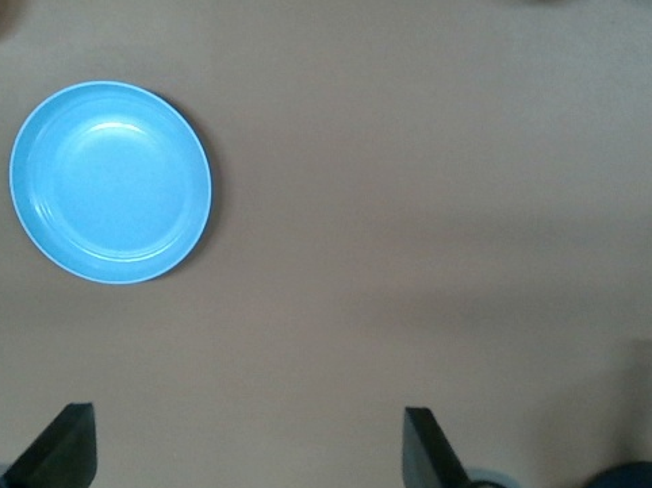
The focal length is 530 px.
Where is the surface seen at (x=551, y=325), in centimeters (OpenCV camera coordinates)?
(23.5, 8.5, 56.7)

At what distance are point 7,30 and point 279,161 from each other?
29.0cm

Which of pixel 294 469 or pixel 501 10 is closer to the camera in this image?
pixel 501 10

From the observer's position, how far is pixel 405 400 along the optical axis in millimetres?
584

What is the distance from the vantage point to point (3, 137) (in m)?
0.496

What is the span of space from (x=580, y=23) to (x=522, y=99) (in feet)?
0.274

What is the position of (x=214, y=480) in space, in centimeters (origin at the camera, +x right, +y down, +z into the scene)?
(-12.9, 27.3, 60.2)

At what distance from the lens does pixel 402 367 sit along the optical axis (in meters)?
0.573

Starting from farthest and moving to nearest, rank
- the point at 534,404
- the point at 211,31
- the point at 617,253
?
the point at 534,404 > the point at 617,253 > the point at 211,31

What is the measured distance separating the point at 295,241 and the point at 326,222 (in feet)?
0.122

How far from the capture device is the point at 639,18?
0.495m

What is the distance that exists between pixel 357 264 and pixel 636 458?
0.388 meters

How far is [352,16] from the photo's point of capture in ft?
1.585

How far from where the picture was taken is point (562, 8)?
1.606 ft

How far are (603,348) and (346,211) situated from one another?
0.312 meters

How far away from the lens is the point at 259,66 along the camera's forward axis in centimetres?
49.0

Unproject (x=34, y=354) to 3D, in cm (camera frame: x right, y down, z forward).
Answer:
(-32.1, 12.2, 55.5)

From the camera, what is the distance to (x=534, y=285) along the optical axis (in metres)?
0.556

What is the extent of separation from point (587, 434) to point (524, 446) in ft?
0.230

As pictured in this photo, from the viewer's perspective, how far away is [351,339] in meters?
0.563

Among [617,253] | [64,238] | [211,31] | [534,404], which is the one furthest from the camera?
[534,404]

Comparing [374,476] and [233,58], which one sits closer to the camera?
[233,58]
